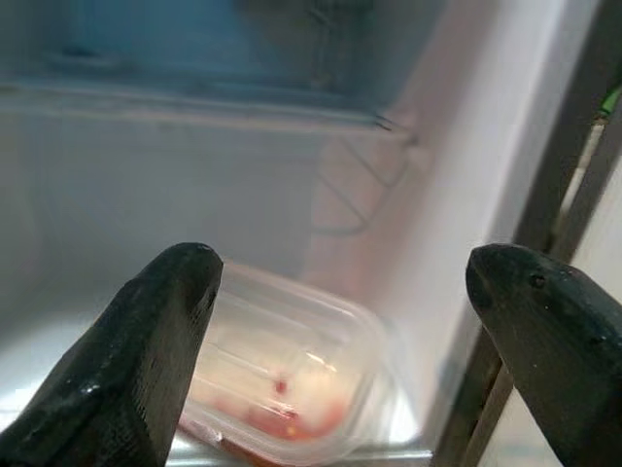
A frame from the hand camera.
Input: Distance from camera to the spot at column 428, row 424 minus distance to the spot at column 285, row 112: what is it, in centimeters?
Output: -8.4
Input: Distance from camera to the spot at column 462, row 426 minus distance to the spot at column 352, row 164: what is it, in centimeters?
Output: -14.7
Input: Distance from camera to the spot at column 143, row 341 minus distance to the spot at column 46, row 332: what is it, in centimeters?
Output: -24.8
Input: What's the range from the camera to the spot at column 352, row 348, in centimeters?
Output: 30.3
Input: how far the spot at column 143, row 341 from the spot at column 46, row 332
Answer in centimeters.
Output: 31.7
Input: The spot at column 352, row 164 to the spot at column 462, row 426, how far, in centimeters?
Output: 22.4
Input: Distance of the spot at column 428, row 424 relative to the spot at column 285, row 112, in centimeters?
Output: 24.4
